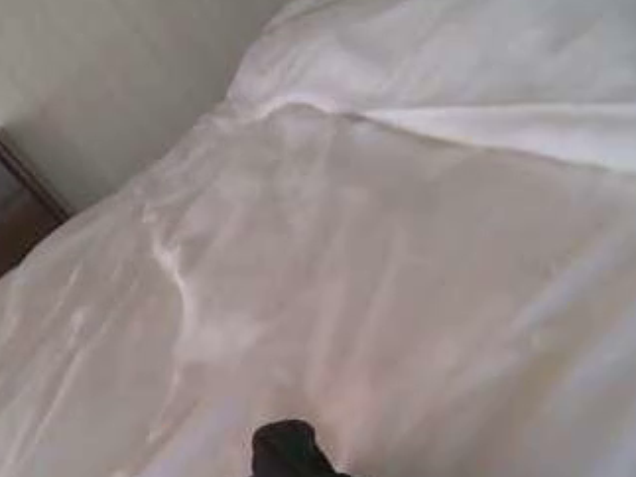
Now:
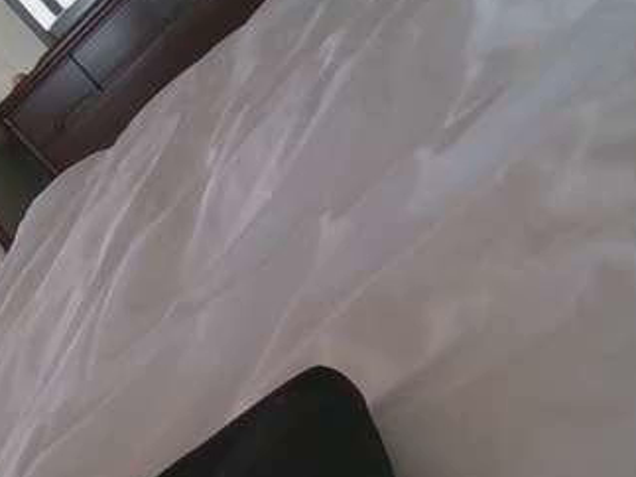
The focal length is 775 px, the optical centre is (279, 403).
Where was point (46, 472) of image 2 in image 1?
out of view
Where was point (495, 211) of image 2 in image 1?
out of view
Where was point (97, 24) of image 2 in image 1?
out of view
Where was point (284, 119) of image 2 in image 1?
[28, 403]
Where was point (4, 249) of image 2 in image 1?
out of view
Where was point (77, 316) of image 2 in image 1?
out of view
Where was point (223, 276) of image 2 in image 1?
out of view
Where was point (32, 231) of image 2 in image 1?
out of view
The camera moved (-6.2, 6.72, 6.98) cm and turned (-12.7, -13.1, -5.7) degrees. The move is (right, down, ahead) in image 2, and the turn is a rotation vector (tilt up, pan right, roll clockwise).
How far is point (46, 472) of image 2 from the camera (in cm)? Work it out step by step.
Same point in image 1: out of view, so can't triangulate
Depth ≈ 43.1 cm
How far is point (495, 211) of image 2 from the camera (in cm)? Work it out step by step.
Same point in image 1: out of view, so can't triangulate
Depth ≈ 33.6 cm
